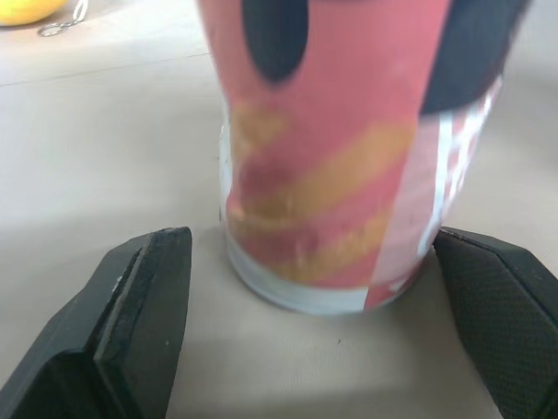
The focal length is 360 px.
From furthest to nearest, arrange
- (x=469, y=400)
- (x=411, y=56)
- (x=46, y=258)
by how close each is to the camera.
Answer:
(x=46, y=258) > (x=469, y=400) > (x=411, y=56)

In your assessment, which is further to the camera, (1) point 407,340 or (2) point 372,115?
(1) point 407,340

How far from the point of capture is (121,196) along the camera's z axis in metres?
0.121

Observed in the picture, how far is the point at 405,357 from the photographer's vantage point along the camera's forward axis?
86 millimetres

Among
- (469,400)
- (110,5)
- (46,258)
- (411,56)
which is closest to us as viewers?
(411,56)

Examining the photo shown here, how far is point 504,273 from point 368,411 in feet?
0.134

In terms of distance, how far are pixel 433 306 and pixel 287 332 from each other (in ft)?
0.126

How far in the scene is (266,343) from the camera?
0.291 ft

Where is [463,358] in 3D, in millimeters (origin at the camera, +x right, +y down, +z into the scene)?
(44, 35, 86)

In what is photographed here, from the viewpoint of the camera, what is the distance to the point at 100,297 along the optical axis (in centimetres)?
6.2

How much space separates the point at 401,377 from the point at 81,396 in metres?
0.066

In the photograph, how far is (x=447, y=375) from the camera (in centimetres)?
8.3

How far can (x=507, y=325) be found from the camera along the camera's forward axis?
69mm

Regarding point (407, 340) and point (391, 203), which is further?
point (407, 340)

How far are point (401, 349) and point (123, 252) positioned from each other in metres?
0.067

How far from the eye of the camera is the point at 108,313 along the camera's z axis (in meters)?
0.060

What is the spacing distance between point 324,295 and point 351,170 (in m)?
0.036

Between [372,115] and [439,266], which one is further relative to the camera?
[439,266]

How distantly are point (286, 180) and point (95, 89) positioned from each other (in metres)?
0.155

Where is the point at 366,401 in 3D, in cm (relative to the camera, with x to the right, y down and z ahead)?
(2.0, 4.3, 8.0)

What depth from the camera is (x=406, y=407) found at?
7.9 cm

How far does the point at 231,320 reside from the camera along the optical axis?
0.093 meters

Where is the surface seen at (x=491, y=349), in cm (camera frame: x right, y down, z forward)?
(4.4, 2.9, 7.4)
